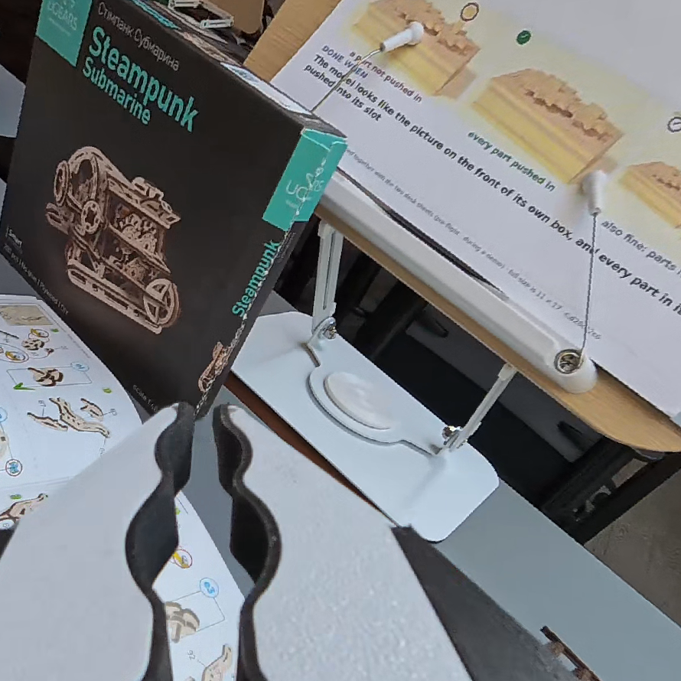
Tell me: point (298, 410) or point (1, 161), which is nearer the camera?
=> point (298, 410)
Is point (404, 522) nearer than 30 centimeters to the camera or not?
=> nope
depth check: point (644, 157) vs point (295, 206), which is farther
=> point (644, 157)
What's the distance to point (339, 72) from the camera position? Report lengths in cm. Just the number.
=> 39.5
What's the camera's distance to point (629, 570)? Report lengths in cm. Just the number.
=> 232.0
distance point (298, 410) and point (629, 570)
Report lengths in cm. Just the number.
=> 229.0
